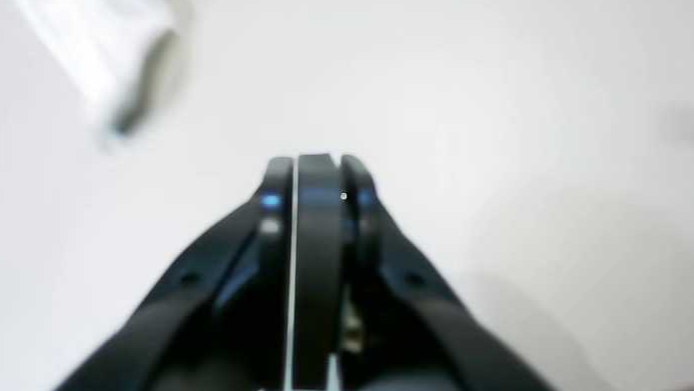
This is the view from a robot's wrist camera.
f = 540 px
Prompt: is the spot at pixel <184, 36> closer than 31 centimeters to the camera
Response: yes

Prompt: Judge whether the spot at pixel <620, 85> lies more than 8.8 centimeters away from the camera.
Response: yes

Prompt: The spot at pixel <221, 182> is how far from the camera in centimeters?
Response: 18.2 centimeters

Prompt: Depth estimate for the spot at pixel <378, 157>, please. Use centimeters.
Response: 17.6 centimeters

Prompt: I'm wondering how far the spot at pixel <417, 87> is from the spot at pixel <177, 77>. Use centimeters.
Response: 8.6 centimeters

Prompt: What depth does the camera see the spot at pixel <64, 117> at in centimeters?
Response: 20.0 centimeters

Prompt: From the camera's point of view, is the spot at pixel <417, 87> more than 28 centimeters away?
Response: no

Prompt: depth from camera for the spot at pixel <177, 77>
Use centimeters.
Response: 19.6 centimeters

